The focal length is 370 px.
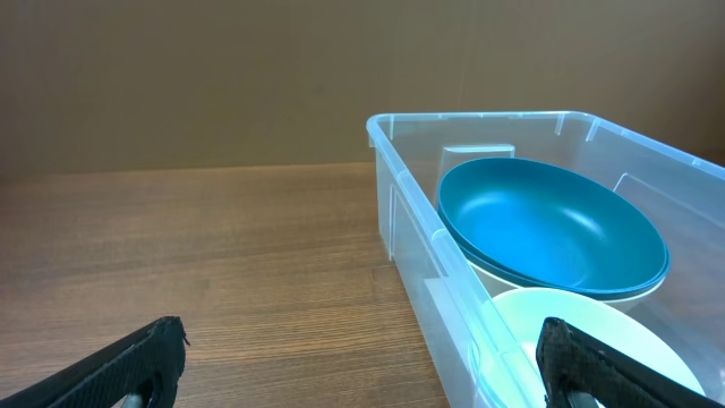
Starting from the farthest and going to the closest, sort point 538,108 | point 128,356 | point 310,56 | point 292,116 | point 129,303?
point 538,108
point 292,116
point 310,56
point 129,303
point 128,356

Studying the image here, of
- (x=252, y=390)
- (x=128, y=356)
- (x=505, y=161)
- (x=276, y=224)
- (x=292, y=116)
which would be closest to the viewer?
(x=128, y=356)

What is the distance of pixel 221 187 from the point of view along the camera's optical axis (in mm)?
541

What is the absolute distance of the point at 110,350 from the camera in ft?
0.239

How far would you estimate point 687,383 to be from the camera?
0.658ft

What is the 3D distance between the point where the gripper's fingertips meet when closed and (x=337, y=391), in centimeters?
20.2

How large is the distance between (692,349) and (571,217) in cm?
15.2

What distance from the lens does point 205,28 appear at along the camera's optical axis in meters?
0.492

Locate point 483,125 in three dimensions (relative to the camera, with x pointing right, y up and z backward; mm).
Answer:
(139, 93, -427)

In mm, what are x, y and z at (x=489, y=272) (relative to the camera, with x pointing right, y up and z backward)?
(102, -54, -295)

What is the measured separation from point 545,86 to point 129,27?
0.630 meters

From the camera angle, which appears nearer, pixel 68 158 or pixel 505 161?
pixel 505 161

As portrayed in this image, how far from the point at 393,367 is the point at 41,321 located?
1.006 feet

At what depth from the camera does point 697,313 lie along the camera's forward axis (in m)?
0.343

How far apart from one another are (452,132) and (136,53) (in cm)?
43.3

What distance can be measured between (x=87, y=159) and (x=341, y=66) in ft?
1.348

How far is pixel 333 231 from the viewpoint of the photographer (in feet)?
1.469

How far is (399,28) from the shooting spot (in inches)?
20.97

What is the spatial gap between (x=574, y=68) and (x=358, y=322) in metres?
0.563

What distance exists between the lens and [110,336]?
30.6 cm

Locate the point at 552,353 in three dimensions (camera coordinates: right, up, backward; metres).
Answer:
(0.045, -0.036, -0.088)

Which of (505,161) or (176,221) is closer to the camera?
(505,161)

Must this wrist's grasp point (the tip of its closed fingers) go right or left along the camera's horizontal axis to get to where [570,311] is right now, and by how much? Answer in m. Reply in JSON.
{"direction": "right", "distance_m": 0.147}

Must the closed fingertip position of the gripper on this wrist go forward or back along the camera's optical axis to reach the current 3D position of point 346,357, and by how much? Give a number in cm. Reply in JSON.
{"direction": "forward", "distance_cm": 19.8}

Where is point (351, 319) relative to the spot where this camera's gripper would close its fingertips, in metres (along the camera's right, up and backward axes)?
(-0.009, -0.068, -0.234)

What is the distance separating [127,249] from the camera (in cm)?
40.7

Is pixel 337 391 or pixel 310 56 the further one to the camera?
pixel 310 56
